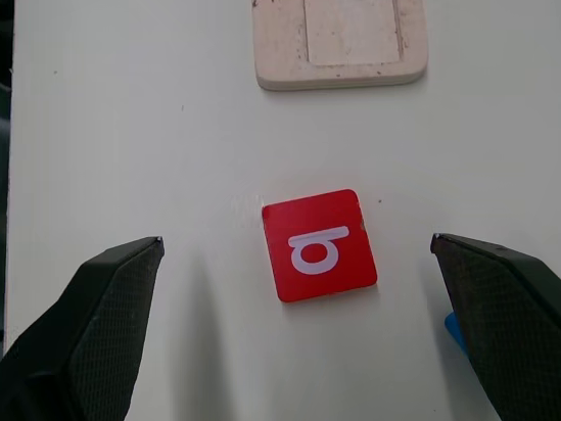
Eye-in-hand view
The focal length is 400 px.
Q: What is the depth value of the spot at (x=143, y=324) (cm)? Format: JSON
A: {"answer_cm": 8.7}
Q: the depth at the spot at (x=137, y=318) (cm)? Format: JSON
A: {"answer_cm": 8.2}
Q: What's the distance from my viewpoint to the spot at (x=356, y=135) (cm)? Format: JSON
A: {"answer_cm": 13.4}
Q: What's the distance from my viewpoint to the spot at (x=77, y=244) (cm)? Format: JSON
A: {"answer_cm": 12.7}
